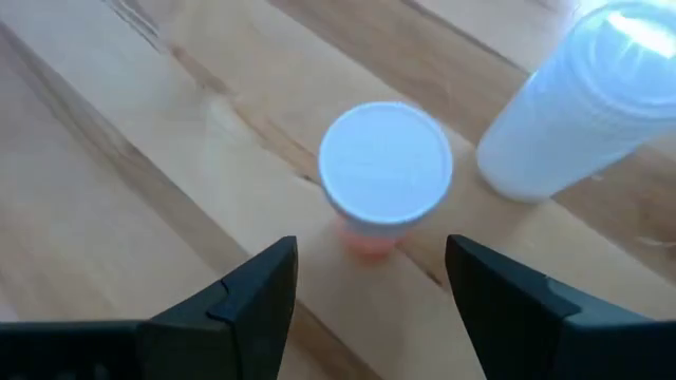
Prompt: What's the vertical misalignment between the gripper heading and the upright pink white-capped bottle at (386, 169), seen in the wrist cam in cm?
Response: Up: 3.6 centimetres.

